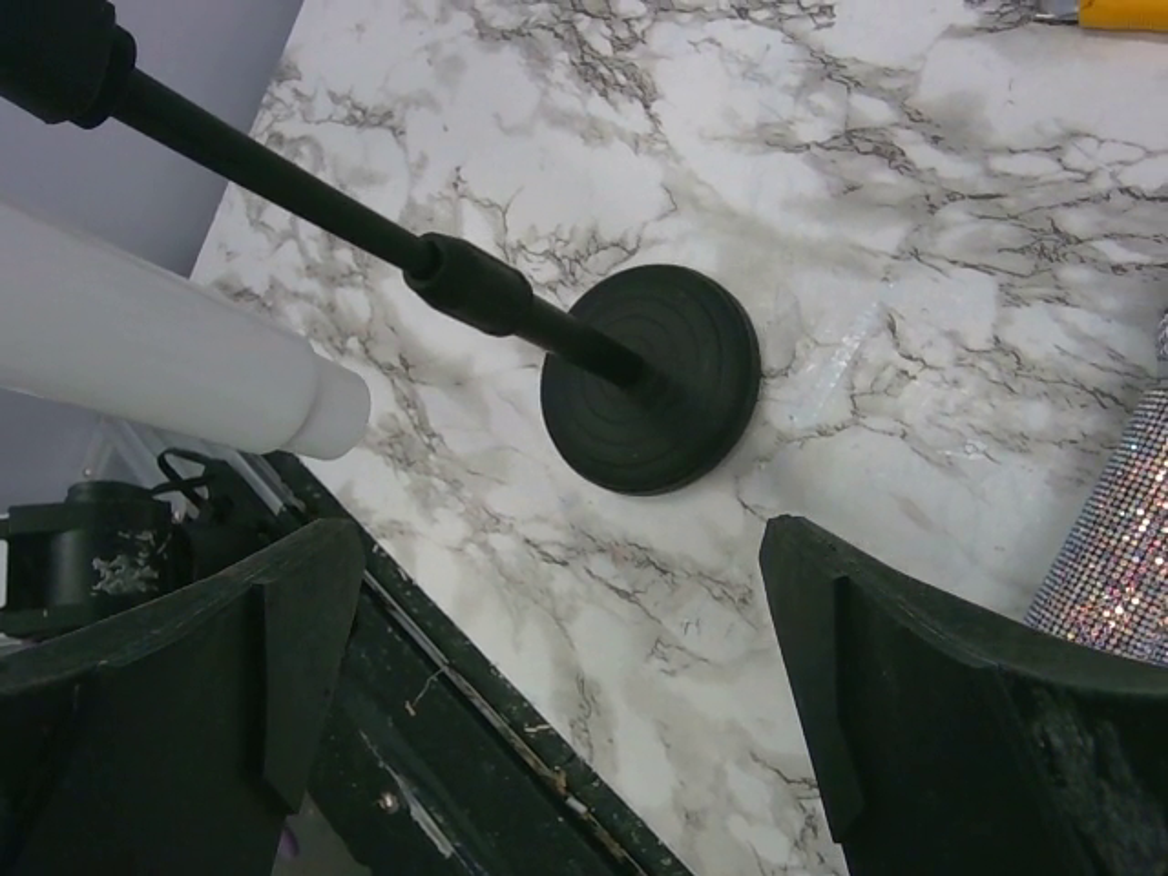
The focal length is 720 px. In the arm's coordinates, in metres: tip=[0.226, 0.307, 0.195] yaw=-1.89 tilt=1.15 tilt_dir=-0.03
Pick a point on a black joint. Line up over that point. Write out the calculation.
Black joint: pixel (471, 287)
Where the gripper would land: (809, 557)
Offset right in the image ≈ -0.056 m
Offset up in the image ≈ 0.080 m
Image right, in the arm's axes = (cos(yaw), sin(yaw)) = (cos(-1.89), sin(-1.89)) = (-0.314, -0.949)
Image up, in the arm's axes = (-sin(yaw), cos(yaw)) = (0.949, -0.314)
Move = offset right · image right + offset up · image up = -0.056 · (-0.314, -0.949) + 0.080 · (0.949, -0.314) = (0.094, 0.028) m
Goal = tip + move = (0.226, 0.307) + (0.094, 0.028) = (0.320, 0.335) m
Length of the move = √(0.094² + 0.028²) = 0.098 m
Lined up before the move (within 0.02 m)? 0.098 ≥ 0.02, so no
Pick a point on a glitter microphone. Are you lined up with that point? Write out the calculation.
Glitter microphone: pixel (1101, 601)
Where the gripper would land: (809, 557)
Offset right in the image ≈ 0.097 m
Offset up in the image ≈ -0.017 m
Image right, in the arm's axes = (cos(yaw), sin(yaw)) = (cos(-1.89), sin(-1.89)) = (-0.314, -0.949)
Image up, in the arm's axes = (-sin(yaw), cos(yaw)) = (0.949, -0.314)
Move = offset right · image right + offset up · image up = 0.097 · (-0.314, -0.949) + (-0.017) · (0.949, -0.314) = (-0.047, -0.087) m
Goal = tip + move = (0.226, 0.307) + (-0.047, -0.087) = (0.179, 0.220) m
Length of the move = √((-0.047)² + (-0.087)²) = 0.099 m
Lined up (within 0.02 m)? 0.099 ≥ 0.02, so no
